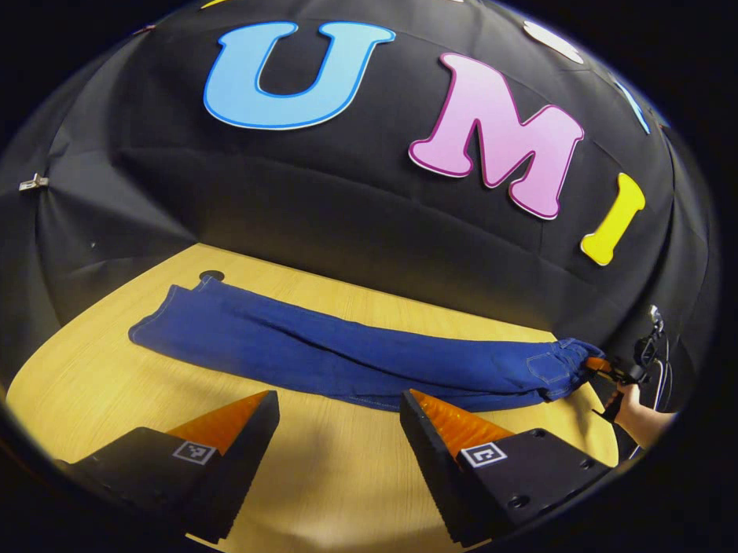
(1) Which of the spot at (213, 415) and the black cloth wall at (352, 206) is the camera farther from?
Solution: the black cloth wall at (352, 206)
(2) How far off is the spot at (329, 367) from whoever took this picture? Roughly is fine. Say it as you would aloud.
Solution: three hundred fifty-three millimetres
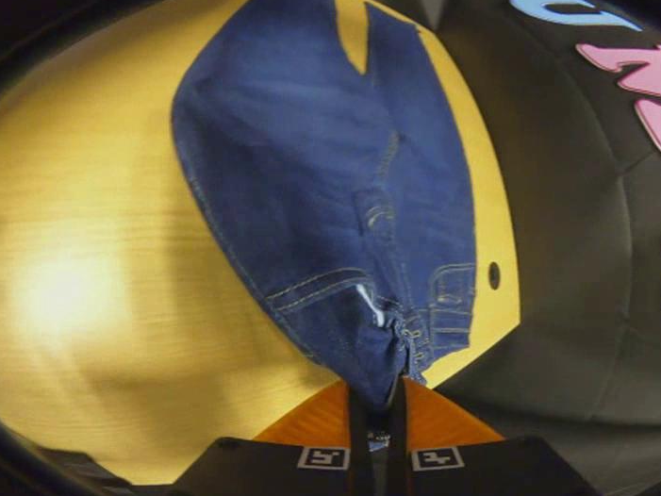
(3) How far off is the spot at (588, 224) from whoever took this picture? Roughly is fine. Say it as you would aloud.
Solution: two hundred eighty-two millimetres
